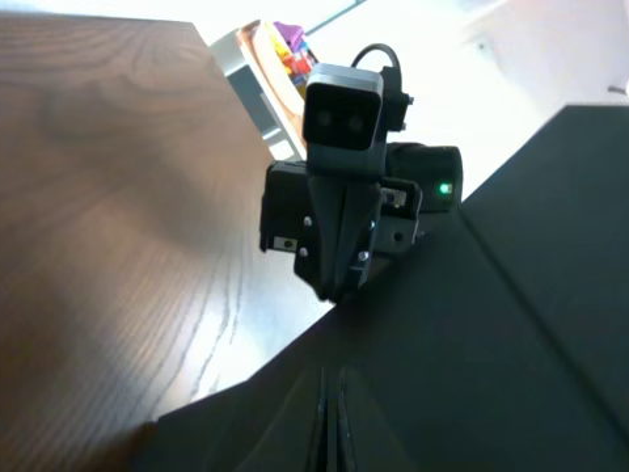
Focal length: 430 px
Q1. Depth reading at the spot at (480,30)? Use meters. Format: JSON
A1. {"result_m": 2.66}

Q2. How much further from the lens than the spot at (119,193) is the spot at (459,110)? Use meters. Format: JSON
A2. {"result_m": 2.45}

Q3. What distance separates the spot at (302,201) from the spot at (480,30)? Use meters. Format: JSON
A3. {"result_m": 2.92}

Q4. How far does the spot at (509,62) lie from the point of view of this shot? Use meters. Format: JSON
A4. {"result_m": 2.74}

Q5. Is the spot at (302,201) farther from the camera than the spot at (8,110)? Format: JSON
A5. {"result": false}

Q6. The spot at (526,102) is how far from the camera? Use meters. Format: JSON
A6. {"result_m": 2.84}

